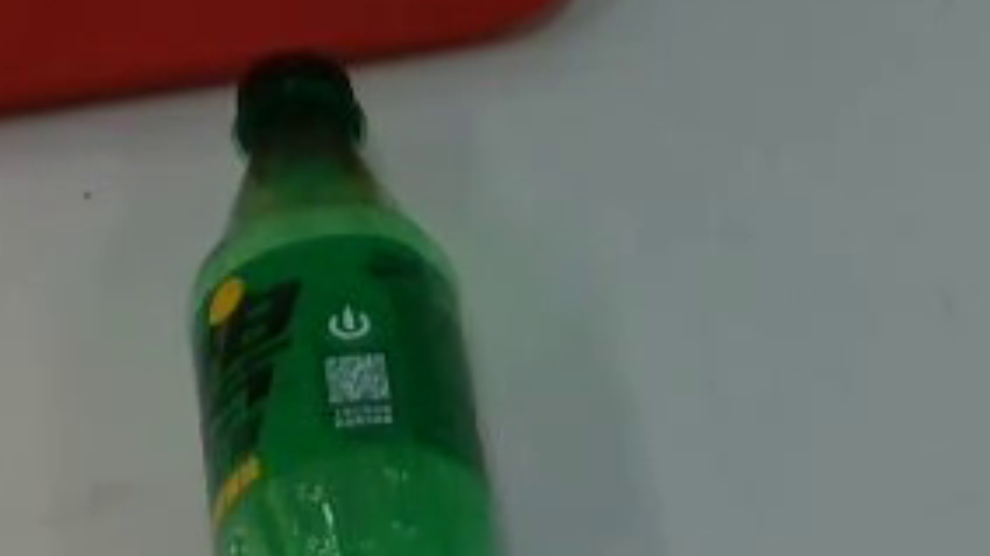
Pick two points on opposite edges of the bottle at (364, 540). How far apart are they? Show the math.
True size ≈ 5.5 cm
Endpoints: (216, 552), (495, 531)
Size in pixels = √((495 − 216)² + (552 − 531)²) = 280 px
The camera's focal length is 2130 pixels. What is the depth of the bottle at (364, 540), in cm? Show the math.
Distance = focal length × true size / size in pixels = 2130 × 5.5 / 280 = 41.8 cm
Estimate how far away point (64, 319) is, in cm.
52.8
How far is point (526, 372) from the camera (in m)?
0.510
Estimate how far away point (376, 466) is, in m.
0.418
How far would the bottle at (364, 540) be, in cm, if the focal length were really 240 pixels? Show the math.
Distance = focal length × true size / size in pixels = 240 × 5.5 / 280 = 4.7 cm
